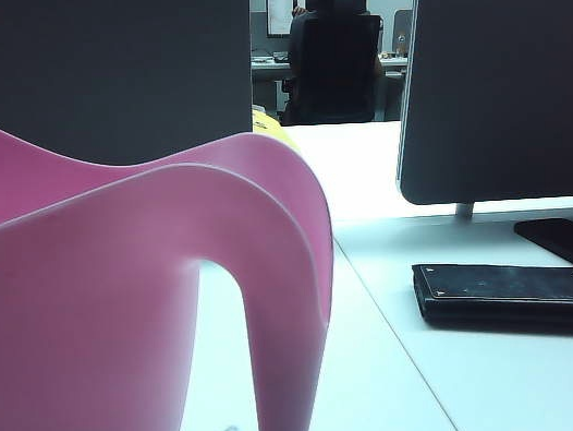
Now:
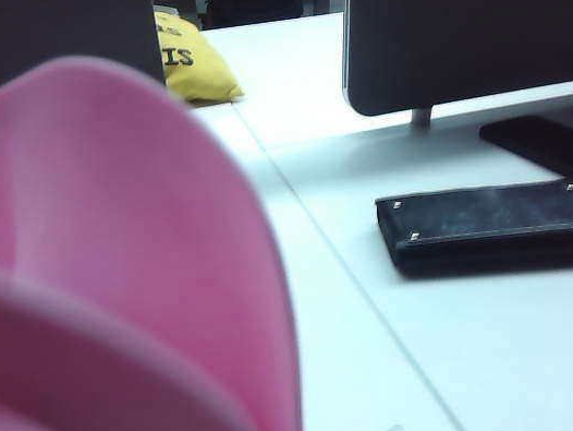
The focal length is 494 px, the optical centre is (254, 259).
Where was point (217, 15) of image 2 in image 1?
[294, 114]
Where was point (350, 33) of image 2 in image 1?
[405, 137]
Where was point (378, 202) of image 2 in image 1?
[414, 266]
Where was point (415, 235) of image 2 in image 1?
[441, 293]
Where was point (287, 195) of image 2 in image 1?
[339, 256]
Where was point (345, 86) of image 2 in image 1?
[398, 179]
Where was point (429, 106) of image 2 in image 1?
[472, 202]
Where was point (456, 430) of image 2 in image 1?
out of view
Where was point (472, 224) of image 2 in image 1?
[489, 290]
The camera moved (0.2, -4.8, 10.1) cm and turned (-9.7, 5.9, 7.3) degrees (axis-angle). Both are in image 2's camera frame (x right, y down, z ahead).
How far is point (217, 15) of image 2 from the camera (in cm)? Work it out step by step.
Same point in image 1: (294, 114)
Lens distortion: small
With the camera's turn undone = (294, 114) rotated by (9.7, -5.9, -7.3) degrees = (218, 17)
Shift in y = 17 - 15 = 2 px, too small to triangulate
Depth by eye: about 290.1 cm
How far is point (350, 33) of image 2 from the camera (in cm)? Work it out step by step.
Same point in image 1: (405, 137)
Lens distortion: small
With the camera's turn undone = (405, 137) rotated by (9.7, -5.9, -7.3) degrees = (336, 32)
Shift in x = 336 - 350 = -14 px
Pixels from centre = 336 - 254 = 82 px
Depth = (focal length * move right - pixels from centre * move ahead) / shift = (494 * 0.2 - 82 * 10.1) / (-14) = (98.8 - 828.2) / (-14) = -729.4 / (-14) = 52.1 cm
